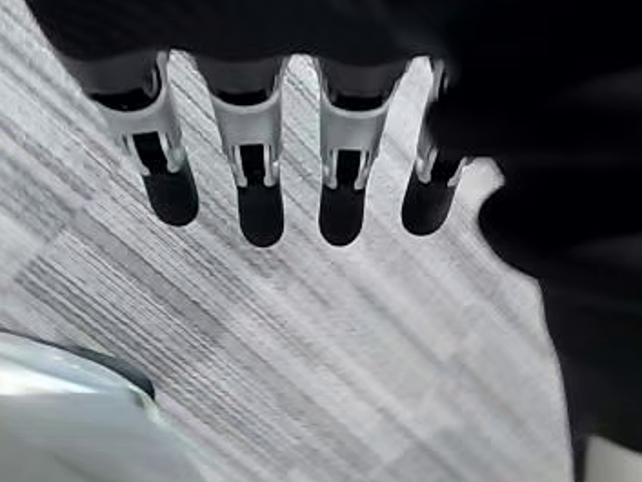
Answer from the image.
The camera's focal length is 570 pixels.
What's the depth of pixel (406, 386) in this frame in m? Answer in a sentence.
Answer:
The distance between the camera and pixel (406, 386) comes out to 0.656 metres.
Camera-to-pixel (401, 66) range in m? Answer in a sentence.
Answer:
In this image, the depth of pixel (401, 66) is roughly 0.118 metres.
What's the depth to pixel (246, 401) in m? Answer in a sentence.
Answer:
The scene depth at pixel (246, 401) is 0.577 metres.
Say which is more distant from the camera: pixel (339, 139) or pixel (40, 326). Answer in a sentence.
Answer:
Of the pair pixel (339, 139) and pixel (40, 326), the one farther out is pixel (40, 326).
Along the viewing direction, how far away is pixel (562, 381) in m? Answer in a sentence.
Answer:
Measured from the camera, pixel (562, 381) is 0.075 metres away.
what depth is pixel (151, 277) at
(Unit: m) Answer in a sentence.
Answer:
From where the picture was taken, pixel (151, 277) is about 0.558 metres away.
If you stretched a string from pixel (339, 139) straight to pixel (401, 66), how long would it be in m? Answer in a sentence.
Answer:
Pixel (339, 139) and pixel (401, 66) are 0.046 metres apart.
